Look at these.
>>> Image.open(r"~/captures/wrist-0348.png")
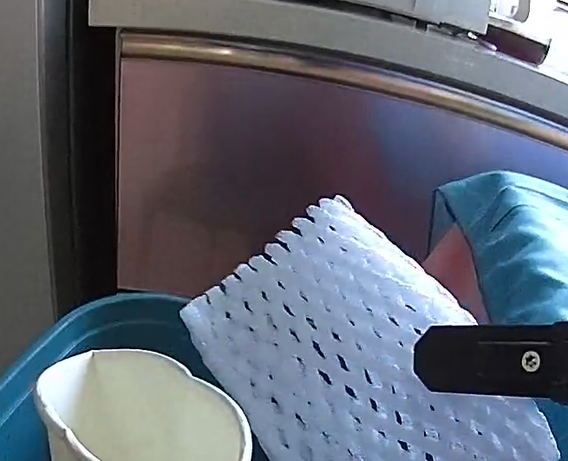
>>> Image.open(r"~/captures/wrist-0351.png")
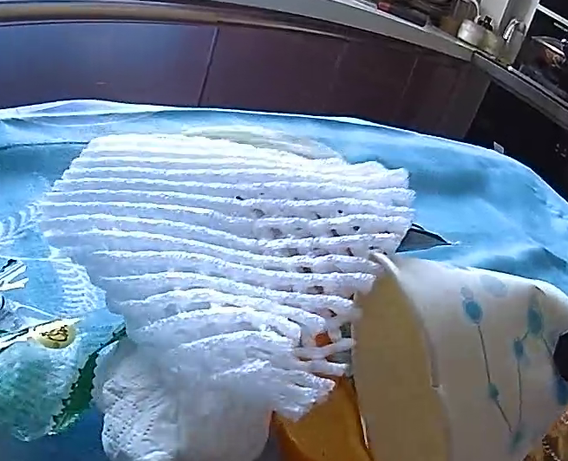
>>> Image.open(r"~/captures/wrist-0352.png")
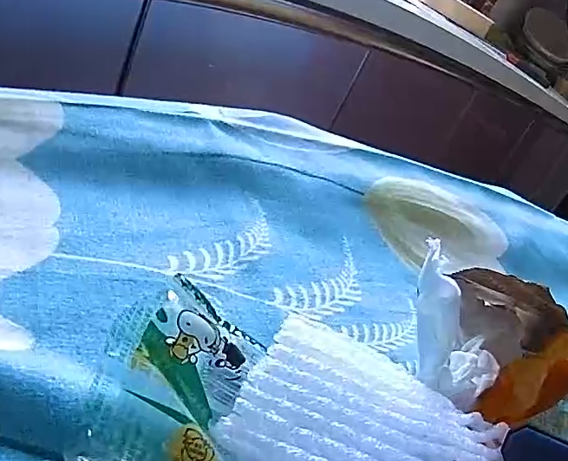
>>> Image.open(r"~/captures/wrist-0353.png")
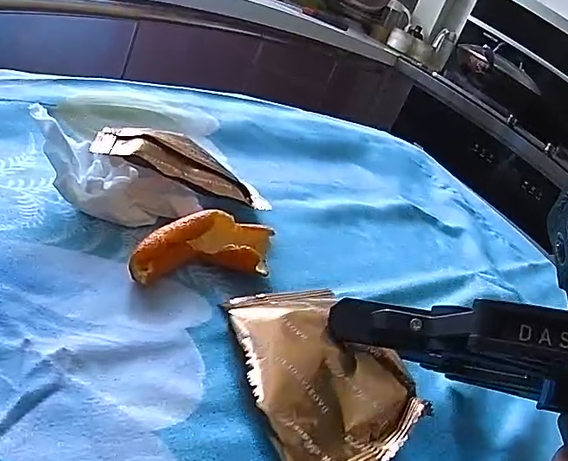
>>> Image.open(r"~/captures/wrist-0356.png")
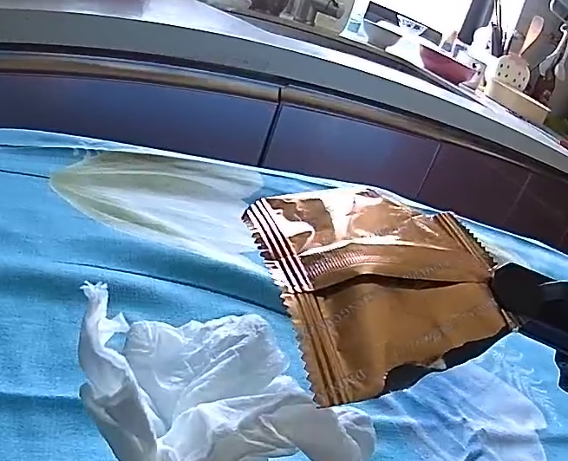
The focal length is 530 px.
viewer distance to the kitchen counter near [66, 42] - 53.6 cm
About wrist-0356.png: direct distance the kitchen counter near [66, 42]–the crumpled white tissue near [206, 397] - 52.6 cm
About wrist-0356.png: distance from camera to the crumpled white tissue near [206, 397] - 12.9 cm
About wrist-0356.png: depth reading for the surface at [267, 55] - 67.5 cm
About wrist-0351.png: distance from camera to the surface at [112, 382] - 12.3 cm
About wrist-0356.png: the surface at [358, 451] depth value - 13.8 cm
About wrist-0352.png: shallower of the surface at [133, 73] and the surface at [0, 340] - the surface at [0, 340]
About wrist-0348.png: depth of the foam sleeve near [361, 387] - 15.4 cm
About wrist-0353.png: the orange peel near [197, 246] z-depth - 25.8 cm
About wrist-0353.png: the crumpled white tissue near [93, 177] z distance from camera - 24.8 cm
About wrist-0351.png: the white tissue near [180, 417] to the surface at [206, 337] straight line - 2.2 cm
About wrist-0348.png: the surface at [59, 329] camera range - 22.6 cm
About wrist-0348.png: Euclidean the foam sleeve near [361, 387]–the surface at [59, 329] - 14.6 cm
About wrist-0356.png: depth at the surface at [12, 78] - 52.5 cm
